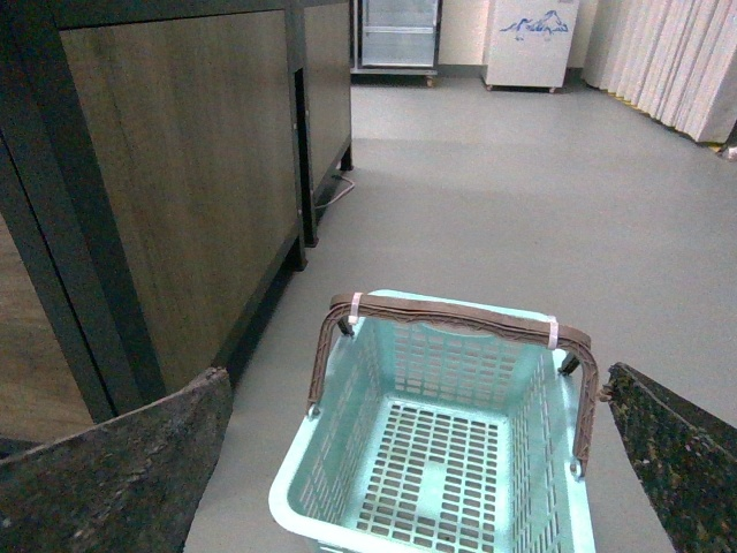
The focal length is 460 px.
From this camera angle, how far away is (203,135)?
1.968 feet

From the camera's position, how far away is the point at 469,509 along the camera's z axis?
617 mm

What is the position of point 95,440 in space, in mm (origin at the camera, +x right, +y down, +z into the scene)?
(-40, 23, 66)

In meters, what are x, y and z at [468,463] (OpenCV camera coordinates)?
(0.147, 0.267, 0.675)

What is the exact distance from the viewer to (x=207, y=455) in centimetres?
8.9

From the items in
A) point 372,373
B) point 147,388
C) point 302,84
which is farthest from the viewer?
point 302,84

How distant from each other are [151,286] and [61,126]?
191mm

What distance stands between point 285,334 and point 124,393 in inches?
18.62

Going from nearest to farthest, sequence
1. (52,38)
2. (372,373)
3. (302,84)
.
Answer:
(52,38), (372,373), (302,84)

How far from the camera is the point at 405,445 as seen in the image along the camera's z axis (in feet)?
2.310

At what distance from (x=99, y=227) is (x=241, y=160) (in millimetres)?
367

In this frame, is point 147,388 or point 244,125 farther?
point 244,125

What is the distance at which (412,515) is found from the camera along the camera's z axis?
61.2cm

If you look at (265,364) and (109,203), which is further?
(265,364)

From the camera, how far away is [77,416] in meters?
0.524

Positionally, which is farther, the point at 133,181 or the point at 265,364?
the point at 265,364

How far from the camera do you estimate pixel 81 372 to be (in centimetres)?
48.1

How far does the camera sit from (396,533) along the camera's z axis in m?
0.591

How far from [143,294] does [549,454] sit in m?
0.463

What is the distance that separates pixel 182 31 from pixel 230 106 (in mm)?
157

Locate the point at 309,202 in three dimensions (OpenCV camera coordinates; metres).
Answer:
(-0.149, -0.203, 1.162)

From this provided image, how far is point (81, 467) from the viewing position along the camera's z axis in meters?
0.063

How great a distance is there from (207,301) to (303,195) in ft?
1.884
